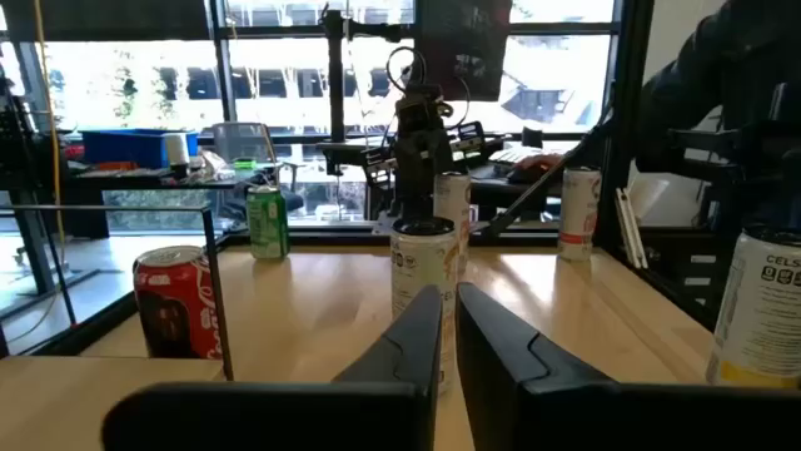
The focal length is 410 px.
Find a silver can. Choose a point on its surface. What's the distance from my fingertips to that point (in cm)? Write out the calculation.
Where the fingertips would meet: at (441, 300), depth ~ 11.0 cm
Silver can: at (582, 177), depth ~ 64.8 cm
Forward = object depth - fingertip depth = 64.8 - 11.0 = 53.8 cm
Right of the fingertips ~ 27.6 cm
Down from the fingertips ~ -10.3 cm
Distance = sqrt(forward**2 + right**2 + down**2) = sqrt(53.8**2 + 27.6**2 + (-10.3)**2) = 61.3 cm
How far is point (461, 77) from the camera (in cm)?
118.2
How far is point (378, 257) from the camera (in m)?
0.72
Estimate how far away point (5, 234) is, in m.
2.94
